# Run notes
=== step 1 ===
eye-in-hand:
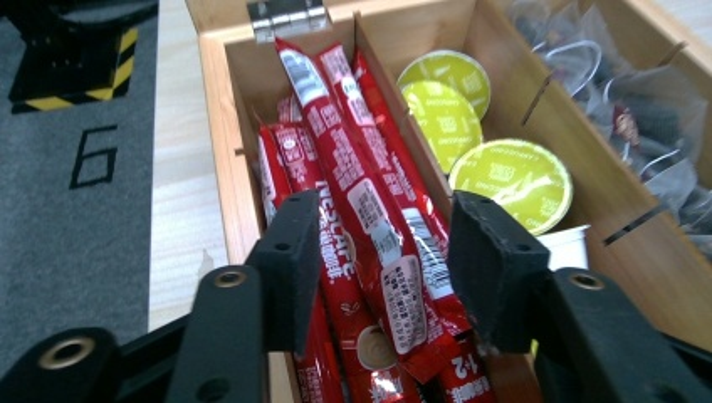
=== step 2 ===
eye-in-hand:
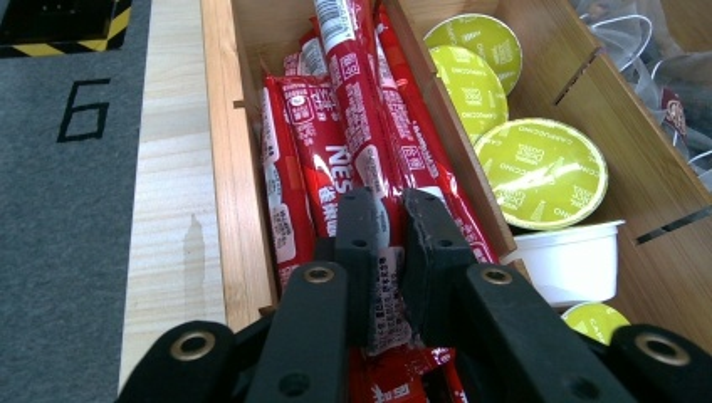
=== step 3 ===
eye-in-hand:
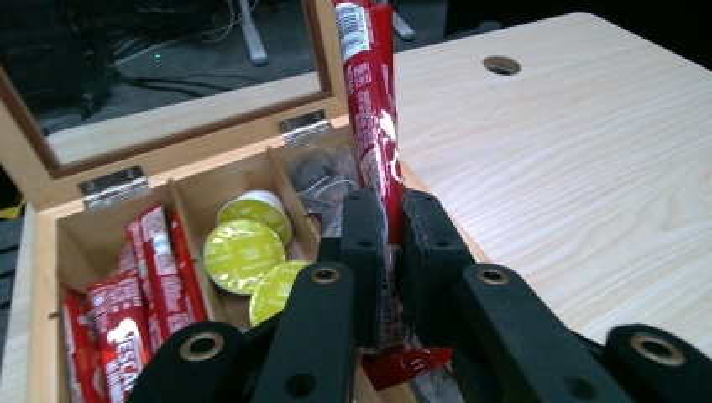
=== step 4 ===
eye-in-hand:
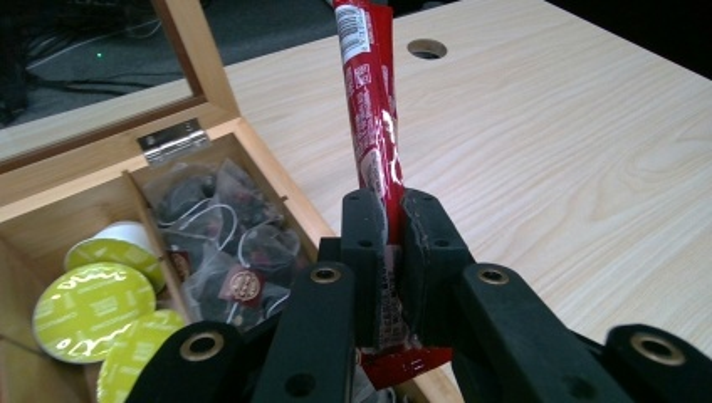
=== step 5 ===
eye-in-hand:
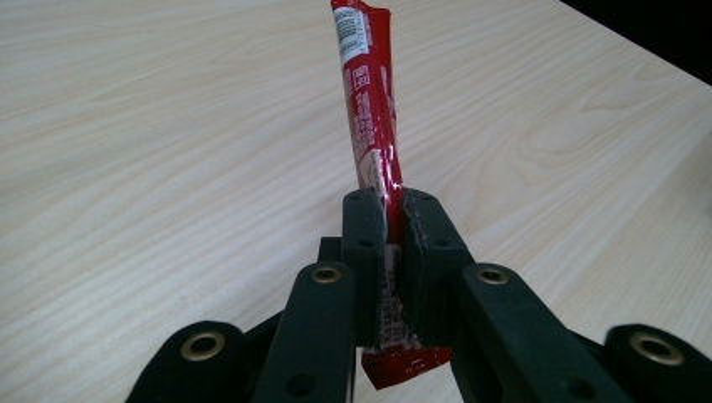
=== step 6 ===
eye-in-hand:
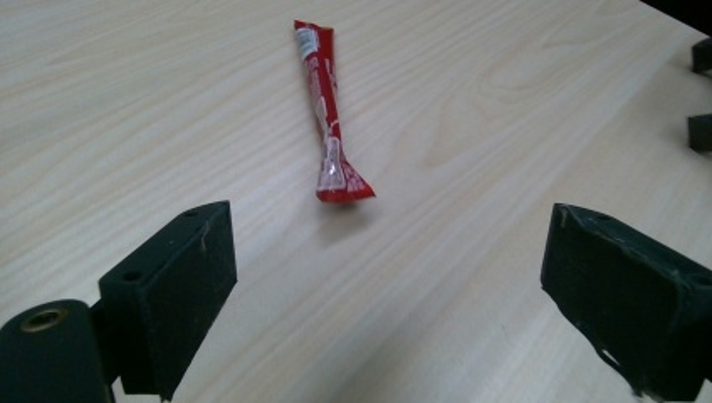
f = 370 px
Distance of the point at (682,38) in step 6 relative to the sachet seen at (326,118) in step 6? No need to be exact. 34cm
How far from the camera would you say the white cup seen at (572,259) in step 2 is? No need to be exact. 13cm
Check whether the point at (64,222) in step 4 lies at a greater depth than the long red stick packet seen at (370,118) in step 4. Yes
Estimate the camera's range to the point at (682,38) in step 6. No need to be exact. 32cm
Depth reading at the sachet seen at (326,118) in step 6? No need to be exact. 19cm
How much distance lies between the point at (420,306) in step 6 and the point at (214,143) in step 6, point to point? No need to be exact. 13cm
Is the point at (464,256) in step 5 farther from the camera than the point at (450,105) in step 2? No
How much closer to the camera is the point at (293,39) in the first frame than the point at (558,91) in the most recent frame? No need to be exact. 7cm
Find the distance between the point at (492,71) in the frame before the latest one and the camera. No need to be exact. 29cm
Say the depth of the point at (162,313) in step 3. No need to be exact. 19cm
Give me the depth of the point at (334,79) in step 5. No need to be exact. 25cm
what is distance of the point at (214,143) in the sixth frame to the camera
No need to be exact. 19cm
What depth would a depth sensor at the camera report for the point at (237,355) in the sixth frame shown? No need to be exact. 14cm
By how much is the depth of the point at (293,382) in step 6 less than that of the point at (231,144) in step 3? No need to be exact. 13cm
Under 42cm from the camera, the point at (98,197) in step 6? Yes
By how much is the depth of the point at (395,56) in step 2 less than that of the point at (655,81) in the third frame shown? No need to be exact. 32cm
